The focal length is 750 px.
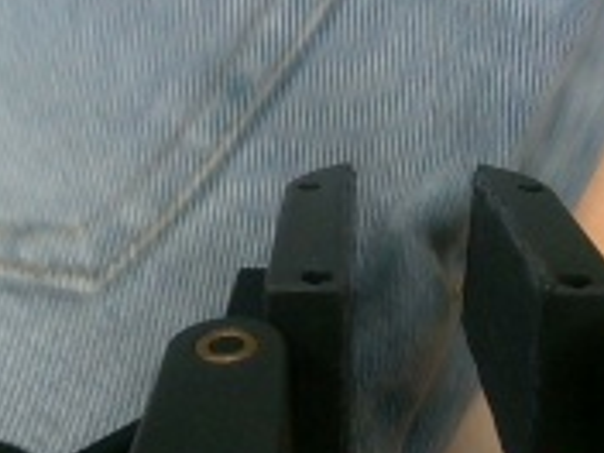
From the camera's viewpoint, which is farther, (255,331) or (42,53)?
(42,53)

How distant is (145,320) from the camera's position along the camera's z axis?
0.110m

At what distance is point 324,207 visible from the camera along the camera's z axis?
92 mm

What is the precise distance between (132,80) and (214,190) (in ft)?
0.106

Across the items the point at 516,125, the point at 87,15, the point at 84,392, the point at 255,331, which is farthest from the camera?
the point at 87,15

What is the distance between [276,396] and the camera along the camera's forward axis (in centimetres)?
6.5

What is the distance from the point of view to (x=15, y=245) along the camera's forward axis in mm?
117

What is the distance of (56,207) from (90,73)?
0.108 ft

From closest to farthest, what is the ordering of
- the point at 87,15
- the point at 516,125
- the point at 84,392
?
the point at 84,392, the point at 516,125, the point at 87,15

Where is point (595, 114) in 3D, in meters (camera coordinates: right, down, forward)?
(0.057, -0.022, 0.142)

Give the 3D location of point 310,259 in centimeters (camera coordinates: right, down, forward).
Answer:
(0.1, 0.3, 8.0)

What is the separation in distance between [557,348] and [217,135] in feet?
0.248

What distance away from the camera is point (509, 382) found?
0.082m

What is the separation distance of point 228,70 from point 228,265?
0.042 m

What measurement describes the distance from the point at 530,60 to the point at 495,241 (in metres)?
0.061

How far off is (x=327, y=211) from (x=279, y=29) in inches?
2.57

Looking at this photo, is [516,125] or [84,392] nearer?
[84,392]

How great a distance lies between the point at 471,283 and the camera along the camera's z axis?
3.78 inches

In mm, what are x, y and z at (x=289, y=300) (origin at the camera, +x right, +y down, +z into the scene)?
(-1, 7, 75)

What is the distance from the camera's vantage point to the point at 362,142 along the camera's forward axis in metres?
0.130

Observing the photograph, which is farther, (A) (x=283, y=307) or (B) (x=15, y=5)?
(B) (x=15, y=5)

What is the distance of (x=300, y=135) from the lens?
0.132 metres

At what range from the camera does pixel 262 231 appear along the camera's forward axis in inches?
4.74
